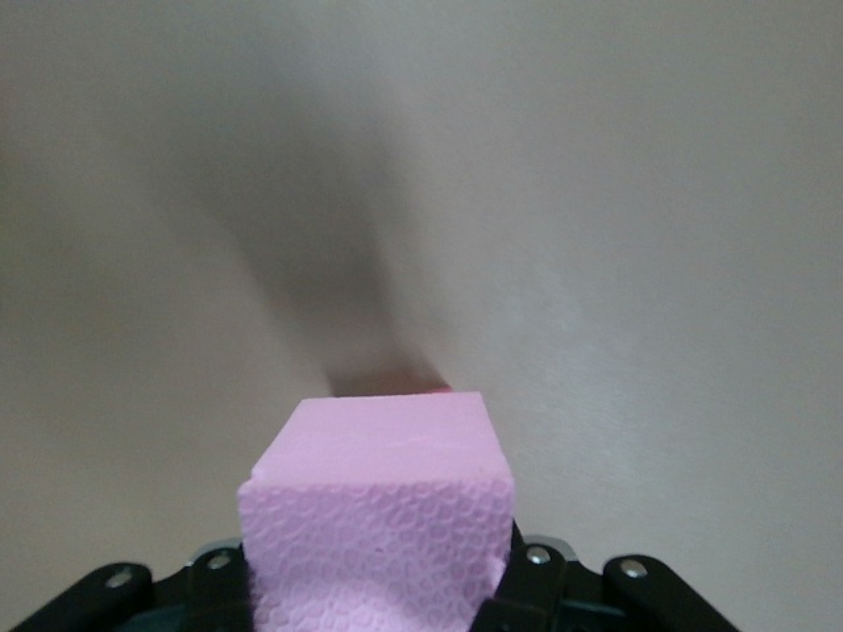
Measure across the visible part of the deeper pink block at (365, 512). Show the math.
Actual size ≈ 6.0 cm
Endpoints: (240, 512), (511, 512)
Size in the image = 511 − 240 = 271 px
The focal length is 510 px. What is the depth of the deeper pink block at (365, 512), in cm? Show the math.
Distance from the camera = focal length × actual size / size in the image = 510 × 6.0 / 271 = 11.3 cm
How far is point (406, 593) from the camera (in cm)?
11.3
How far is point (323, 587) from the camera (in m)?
0.11
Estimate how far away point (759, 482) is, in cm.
31.5
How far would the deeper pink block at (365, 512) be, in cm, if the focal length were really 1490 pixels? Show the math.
Distance from the camera = focal length × actual size / size in the image = 1490 × 6.0 / 271 = 33.0 cm
